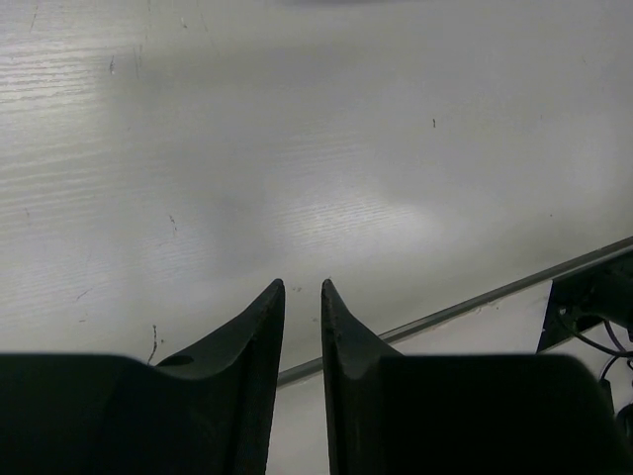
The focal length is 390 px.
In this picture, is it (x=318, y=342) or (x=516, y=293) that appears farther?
(x=516, y=293)

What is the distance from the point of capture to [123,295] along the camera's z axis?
0.279 meters

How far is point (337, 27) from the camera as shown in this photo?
0.917ft

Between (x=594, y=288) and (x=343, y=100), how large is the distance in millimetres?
467

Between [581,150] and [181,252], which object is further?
[581,150]

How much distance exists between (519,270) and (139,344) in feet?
1.391

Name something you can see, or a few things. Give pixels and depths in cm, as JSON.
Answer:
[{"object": "metal strip", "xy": [465, 305], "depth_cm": 44.4}]

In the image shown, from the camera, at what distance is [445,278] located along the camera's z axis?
418 millimetres

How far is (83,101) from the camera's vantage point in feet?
0.756

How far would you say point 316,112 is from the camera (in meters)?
0.294

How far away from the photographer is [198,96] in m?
0.256

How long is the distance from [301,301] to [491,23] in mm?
294

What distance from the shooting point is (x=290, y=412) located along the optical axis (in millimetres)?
381

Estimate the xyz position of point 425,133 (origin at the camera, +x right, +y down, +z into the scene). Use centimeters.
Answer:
(9.7, -9.6, 34.3)

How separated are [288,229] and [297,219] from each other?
1.1 cm

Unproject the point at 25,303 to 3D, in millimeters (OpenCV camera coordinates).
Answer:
(-192, 41, 253)

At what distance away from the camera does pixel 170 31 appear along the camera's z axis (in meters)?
0.237

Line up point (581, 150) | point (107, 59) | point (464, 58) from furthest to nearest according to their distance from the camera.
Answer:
point (581, 150) → point (464, 58) → point (107, 59)
